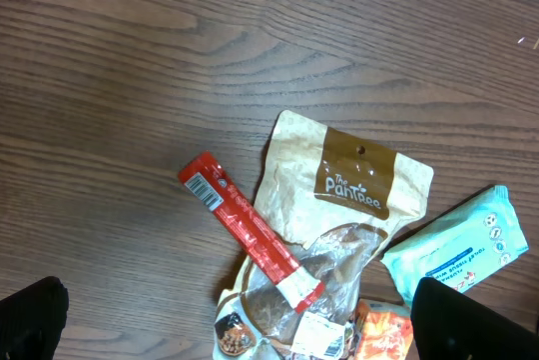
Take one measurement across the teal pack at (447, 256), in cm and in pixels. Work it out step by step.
Physical size ~ 12.6 cm
Edge pixels: (397, 286), (516, 217)
Size in pixels = sqrt((516 - 397)**2 + (286 - 217)**2) = 138 px
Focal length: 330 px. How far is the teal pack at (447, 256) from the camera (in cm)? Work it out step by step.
Depth = focal length * physical size / size in pixels = 330 * 12.6 / 138 = 30.1 cm
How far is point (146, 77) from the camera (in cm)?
25.1
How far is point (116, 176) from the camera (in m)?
0.266
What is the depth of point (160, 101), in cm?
25.6
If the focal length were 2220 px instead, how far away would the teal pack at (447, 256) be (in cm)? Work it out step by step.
Depth = focal length * physical size / size in pixels = 2220 * 12.6 / 138 = 202.7 cm
